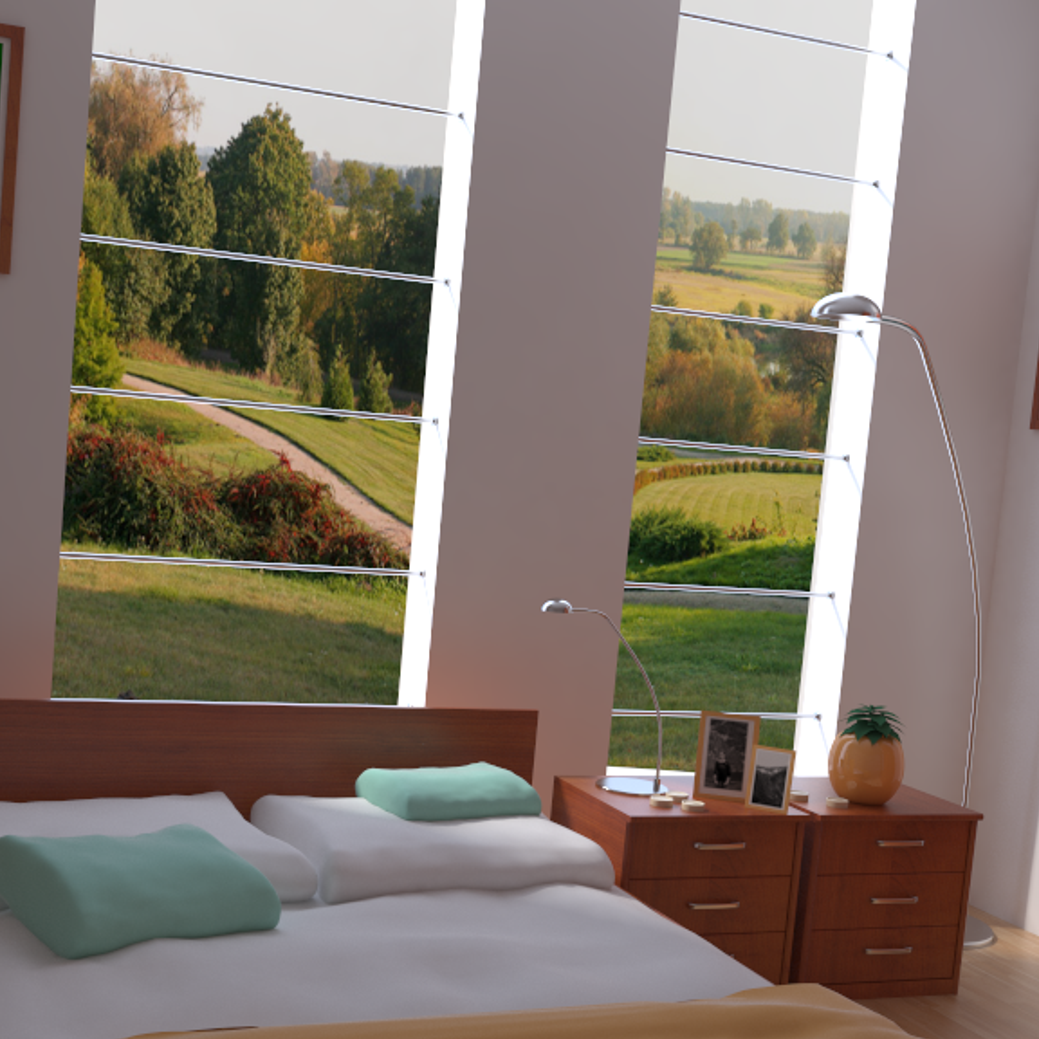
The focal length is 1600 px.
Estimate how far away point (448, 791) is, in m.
3.346
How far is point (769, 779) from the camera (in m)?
3.465
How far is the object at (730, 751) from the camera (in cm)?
355.6
